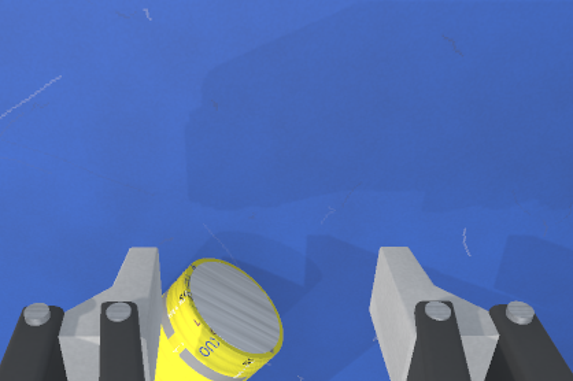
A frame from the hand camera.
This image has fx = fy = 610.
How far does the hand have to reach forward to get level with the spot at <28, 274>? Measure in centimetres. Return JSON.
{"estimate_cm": 3.4}

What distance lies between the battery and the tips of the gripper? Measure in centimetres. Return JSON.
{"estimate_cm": 2.8}

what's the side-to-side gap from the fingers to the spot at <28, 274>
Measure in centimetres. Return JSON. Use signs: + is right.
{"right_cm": -6.8}

